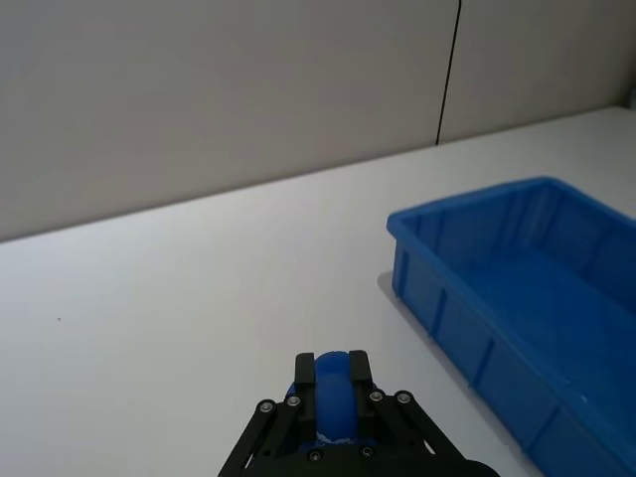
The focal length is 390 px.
<question>Where along the depth axis is the spot at pixel (225, 349), counting from the camera? Reply in plain English.</question>
<answer>I'd say 29.2 centimeters.</answer>
<question>Estimate depth: the box near (467, 309). Reply in plain English.</question>
<answer>The depth is 23.4 centimeters.</answer>
<question>Determine whether the doll near (330, 391) is positioned at a distance of less than 12 centimeters from the camera. (yes/no)</question>
<answer>No.</answer>
<question>Tell which is farther away: the spot at pixel (505, 270) or the spot at pixel (257, 164). Reply in plain English.</question>
<answer>The spot at pixel (257, 164), I'd say.</answer>
<question>What's the z-distance of the spot at pixel (203, 422) from the camera? Reply in plain English.</question>
<answer>24.5 centimeters from the camera.</answer>
